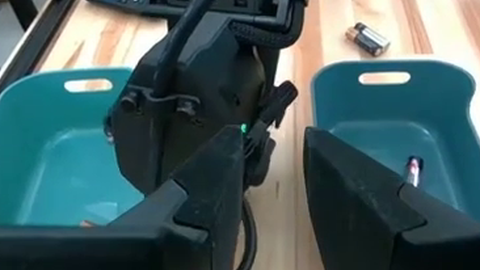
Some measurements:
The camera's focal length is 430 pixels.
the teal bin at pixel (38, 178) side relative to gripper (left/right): left
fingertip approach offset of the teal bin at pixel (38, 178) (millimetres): 258
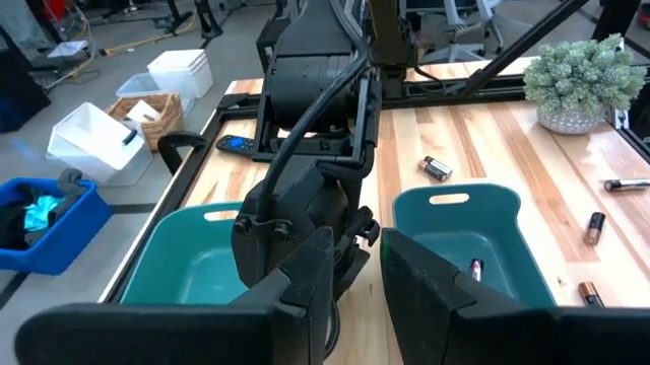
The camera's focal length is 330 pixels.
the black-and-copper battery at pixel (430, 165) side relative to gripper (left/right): right
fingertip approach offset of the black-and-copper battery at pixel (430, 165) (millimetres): 406
